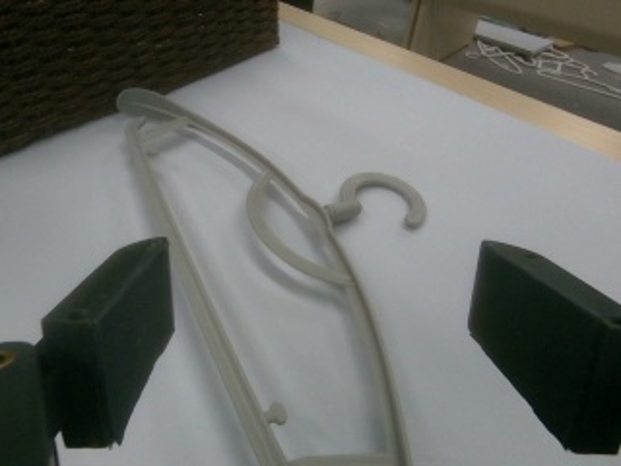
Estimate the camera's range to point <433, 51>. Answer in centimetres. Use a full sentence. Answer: Point <433, 51> is at a depth of 183.6 cm.
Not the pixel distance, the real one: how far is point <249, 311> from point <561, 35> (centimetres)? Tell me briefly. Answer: Straight-line distance, point <249, 311> to point <561, 35>: 156.8 cm.
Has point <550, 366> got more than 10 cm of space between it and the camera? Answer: no
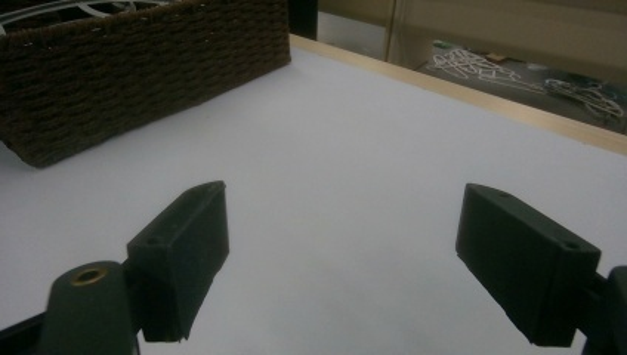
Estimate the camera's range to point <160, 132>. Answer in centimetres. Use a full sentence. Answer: Point <160, 132> is at a depth of 37.7 cm.
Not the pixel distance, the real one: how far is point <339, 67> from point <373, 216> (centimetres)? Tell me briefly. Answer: Straight-line distance, point <339, 67> to point <373, 216>: 31.6 cm.
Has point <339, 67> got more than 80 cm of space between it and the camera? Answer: no
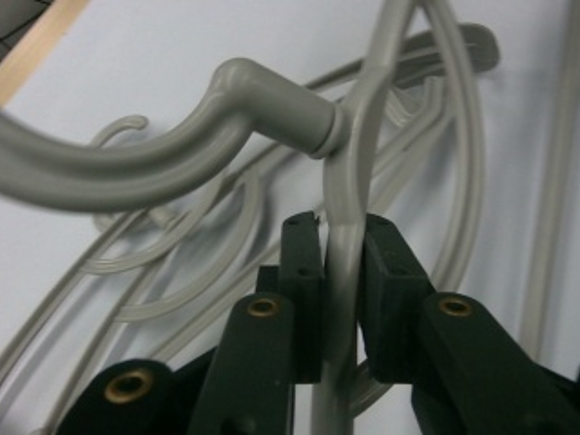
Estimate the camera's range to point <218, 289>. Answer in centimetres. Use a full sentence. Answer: Point <218, 289> is at a depth of 23.5 cm.
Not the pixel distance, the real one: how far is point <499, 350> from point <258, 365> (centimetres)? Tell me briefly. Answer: Straight-line distance, point <499, 350> to point <258, 365>: 3.7 cm.
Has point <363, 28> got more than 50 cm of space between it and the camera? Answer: no
